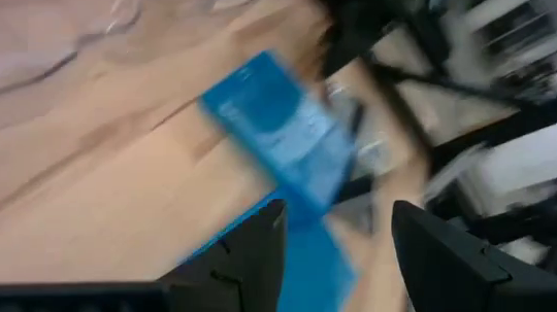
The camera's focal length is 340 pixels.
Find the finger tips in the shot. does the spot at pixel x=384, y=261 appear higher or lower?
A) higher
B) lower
B) lower
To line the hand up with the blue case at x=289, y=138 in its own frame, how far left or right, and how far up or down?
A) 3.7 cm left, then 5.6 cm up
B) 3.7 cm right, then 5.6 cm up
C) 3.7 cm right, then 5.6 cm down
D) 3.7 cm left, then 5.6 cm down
D) 3.7 cm left, then 5.6 cm down
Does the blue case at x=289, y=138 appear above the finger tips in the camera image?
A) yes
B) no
A) yes
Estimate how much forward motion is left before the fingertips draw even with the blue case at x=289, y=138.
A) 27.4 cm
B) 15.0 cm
A) 27.4 cm
